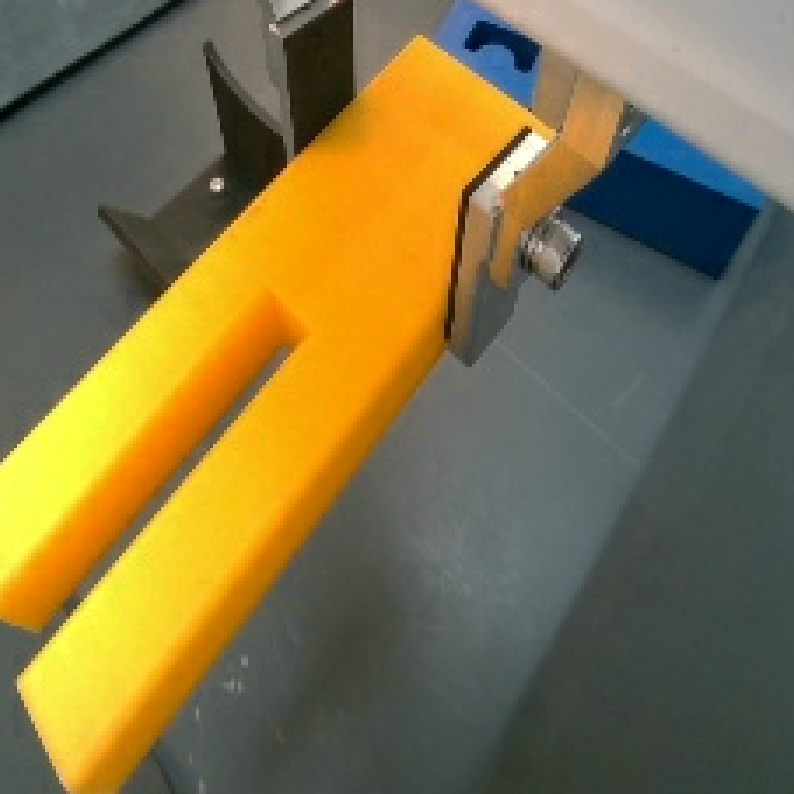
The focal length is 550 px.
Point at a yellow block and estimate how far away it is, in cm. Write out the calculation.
Pixel: (344, 264)
Edges: (136, 326), (342, 483)
Size in the image = sqrt((342 - 136)^2 + (483 - 326)^2) = 259 px
True size: about 5.8 cm
Distance = focal length * true size / size in the image = 550 * 5.8 / 259 = 12.3 cm
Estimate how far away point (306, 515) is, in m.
0.120
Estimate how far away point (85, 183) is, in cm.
41.1
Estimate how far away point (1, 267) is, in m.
0.377
